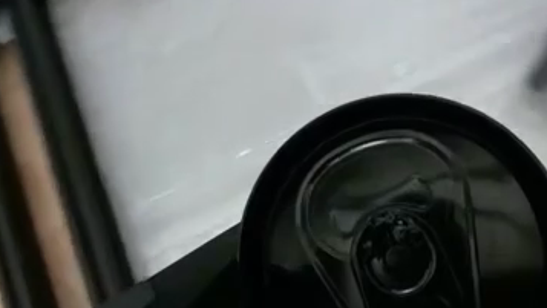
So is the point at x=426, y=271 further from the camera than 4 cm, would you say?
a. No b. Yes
b

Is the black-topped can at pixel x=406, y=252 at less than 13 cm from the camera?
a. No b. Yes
b

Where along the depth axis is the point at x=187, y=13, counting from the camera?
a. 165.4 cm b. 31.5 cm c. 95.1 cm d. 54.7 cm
b

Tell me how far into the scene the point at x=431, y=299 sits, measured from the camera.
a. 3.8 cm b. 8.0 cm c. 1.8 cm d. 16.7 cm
b

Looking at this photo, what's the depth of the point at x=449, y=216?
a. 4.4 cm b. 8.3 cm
b

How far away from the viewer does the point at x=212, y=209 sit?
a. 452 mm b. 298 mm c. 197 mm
b

